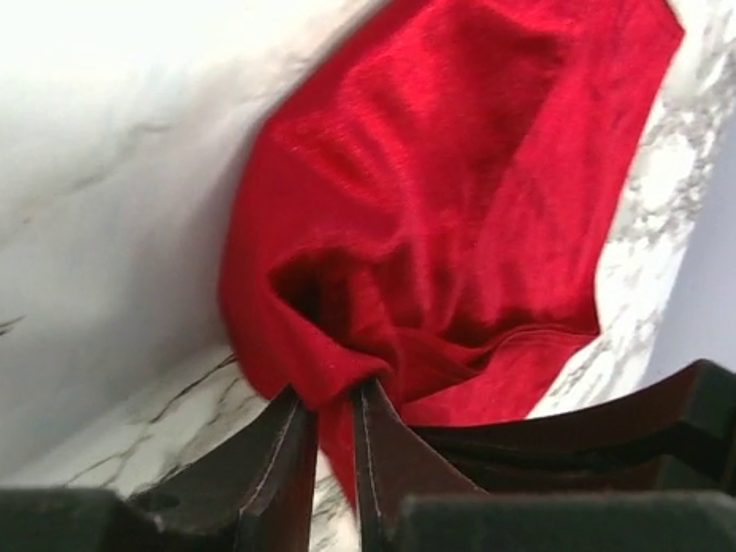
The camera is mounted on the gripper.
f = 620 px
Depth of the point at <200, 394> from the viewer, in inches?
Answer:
about 6.3 inches
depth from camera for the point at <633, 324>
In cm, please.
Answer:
about 50.9 centimetres
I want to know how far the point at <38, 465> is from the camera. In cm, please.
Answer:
about 13.0 centimetres
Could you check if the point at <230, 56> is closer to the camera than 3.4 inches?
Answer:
nope
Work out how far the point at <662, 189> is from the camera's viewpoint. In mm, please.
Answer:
about 431 millimetres
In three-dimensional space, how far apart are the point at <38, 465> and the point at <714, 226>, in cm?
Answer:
about 57.6 centimetres
